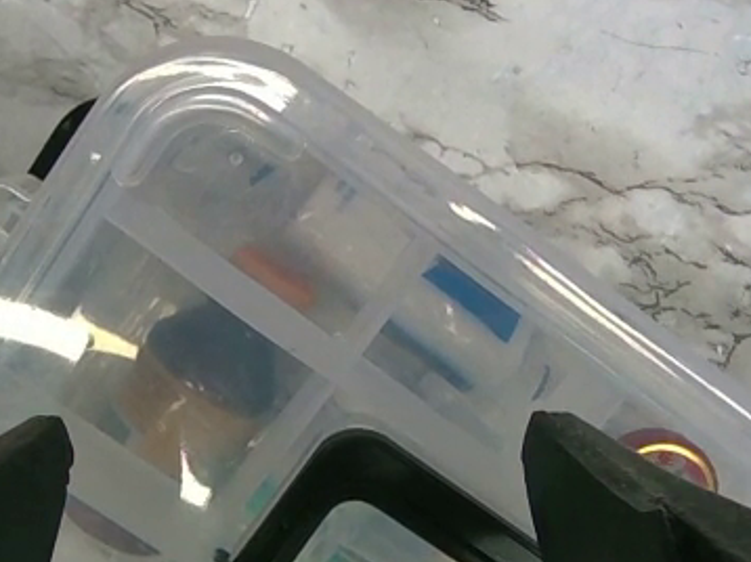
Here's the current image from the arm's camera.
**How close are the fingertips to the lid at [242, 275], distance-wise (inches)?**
1 inch

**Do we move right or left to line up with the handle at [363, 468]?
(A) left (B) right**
(B)

